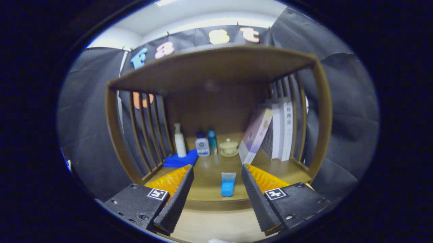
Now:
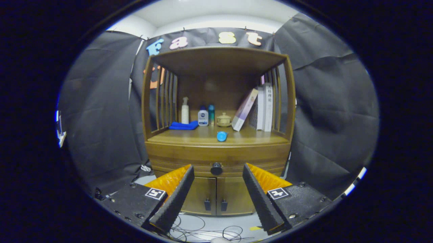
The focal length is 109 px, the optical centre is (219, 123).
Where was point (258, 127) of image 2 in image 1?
[273, 156]
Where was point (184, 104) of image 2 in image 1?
[177, 132]
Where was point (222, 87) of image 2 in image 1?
[221, 104]
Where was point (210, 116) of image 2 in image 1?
[211, 143]
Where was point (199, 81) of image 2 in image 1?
[190, 98]
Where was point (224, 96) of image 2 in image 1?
[226, 116]
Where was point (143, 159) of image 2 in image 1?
hidden
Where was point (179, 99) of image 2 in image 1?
[170, 125]
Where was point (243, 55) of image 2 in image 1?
[247, 57]
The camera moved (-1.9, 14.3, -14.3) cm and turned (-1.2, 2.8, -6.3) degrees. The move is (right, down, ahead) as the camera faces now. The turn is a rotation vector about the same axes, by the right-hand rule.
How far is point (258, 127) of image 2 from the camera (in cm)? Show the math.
Match in image 1: (273, 156)
Lens distortion: too large to triangulate
Depth by eye ≈ 52.4 cm
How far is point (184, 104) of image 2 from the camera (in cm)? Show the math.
Match in image 1: (177, 132)
Lens distortion: too large to triangulate
Depth by eye ≈ 62.7 cm
